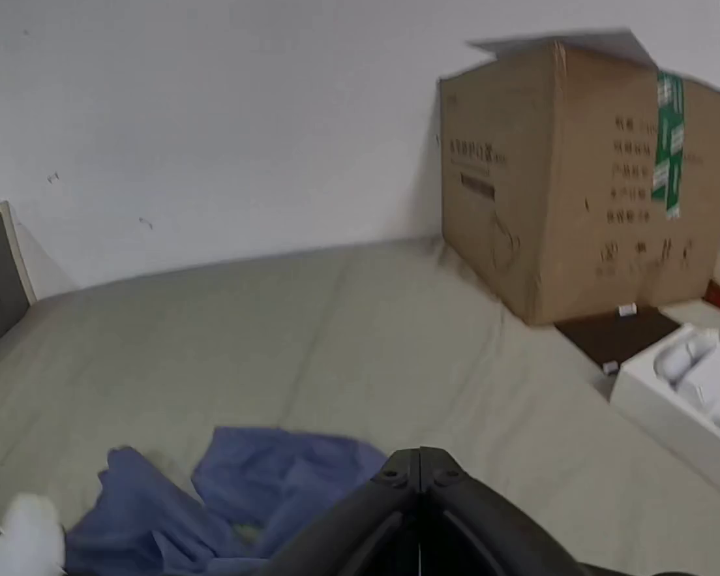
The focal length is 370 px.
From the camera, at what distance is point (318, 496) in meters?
0.34

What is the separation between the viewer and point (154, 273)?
1.10 m

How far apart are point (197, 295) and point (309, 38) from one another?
752 mm

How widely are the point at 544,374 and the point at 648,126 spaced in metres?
0.47

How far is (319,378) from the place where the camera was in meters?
0.54

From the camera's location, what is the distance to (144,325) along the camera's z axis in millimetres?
761

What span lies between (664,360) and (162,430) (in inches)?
27.27

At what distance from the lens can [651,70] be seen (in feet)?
1.38

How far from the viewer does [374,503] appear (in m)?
0.08

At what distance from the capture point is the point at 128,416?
1.592ft

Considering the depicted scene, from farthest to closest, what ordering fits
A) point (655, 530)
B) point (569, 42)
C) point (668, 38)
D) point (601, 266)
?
1. point (668, 38)
2. point (601, 266)
3. point (569, 42)
4. point (655, 530)

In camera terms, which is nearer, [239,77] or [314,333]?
[314,333]

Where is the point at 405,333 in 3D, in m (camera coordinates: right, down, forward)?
(0.079, 0.079, 0.632)

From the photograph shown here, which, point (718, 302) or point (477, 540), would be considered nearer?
point (477, 540)

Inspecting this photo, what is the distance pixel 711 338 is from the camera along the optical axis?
1.135 feet

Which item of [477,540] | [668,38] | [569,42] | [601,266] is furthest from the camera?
[668,38]

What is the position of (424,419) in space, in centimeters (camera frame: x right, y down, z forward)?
(7.9, 16.5, 44.0)

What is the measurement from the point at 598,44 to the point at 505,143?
0.26 meters

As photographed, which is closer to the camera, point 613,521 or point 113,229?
point 613,521

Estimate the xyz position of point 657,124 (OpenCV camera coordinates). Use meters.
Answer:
(0.502, -0.296, 0.458)

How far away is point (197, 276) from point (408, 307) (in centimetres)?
63.5

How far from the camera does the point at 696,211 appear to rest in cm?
52.5

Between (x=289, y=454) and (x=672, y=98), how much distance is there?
827mm
